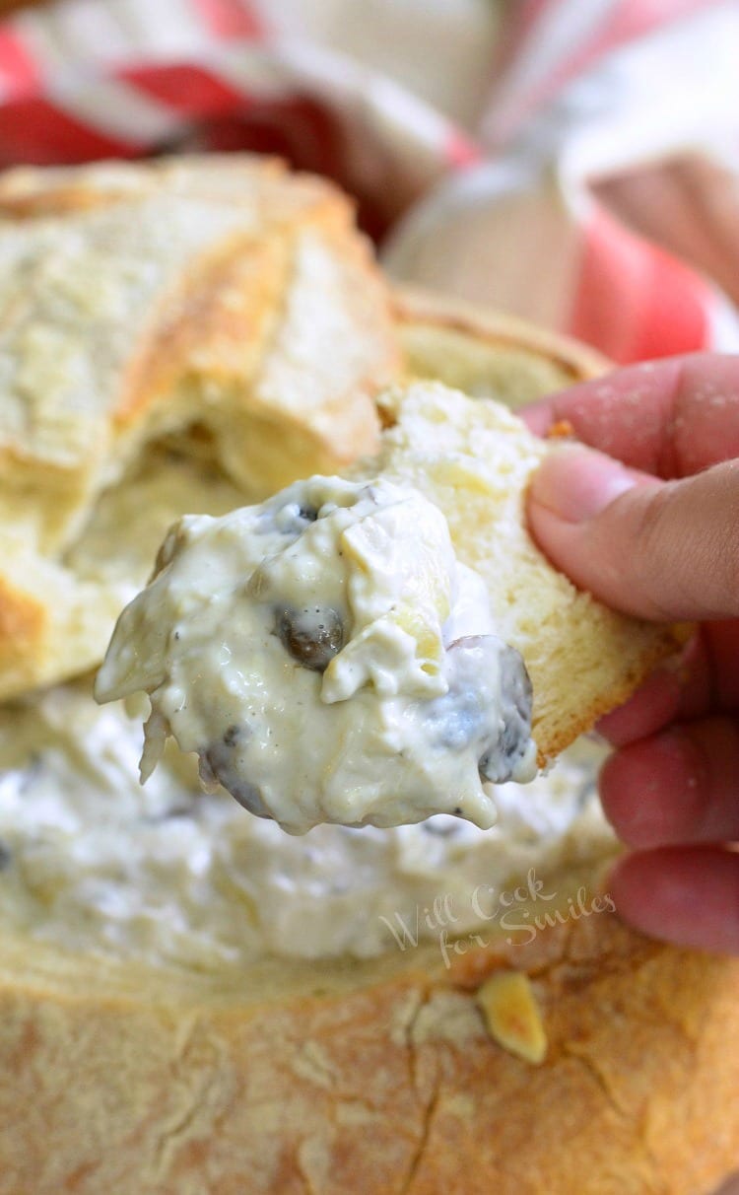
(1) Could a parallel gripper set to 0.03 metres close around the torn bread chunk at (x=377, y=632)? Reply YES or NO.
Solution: NO.
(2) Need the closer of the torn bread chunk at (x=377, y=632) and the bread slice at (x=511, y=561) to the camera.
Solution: torn bread chunk
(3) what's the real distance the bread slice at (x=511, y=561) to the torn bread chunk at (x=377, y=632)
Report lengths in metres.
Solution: 0.036
